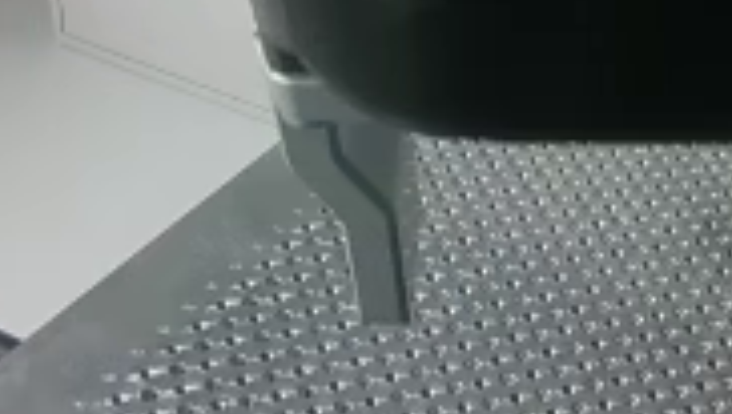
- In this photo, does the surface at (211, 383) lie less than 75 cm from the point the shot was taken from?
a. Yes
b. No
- a
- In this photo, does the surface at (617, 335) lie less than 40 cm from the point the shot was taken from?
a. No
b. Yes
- a
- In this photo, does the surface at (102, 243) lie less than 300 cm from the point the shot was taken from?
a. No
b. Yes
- b
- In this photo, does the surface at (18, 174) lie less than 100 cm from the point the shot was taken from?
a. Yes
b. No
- b
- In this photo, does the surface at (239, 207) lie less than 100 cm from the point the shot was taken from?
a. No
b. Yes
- b
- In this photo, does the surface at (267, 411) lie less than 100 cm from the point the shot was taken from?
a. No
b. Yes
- b
